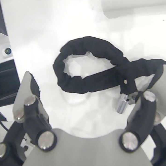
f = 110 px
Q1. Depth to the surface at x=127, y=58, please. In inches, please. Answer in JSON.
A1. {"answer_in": 7.8}

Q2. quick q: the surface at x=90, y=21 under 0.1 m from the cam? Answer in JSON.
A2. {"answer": false}

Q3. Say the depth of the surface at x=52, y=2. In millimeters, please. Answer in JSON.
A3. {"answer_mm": 198}

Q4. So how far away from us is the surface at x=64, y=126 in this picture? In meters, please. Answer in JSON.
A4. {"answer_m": 0.268}

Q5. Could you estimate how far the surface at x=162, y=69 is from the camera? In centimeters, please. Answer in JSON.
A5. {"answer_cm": 9.2}

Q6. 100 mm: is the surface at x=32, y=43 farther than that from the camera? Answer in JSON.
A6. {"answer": true}

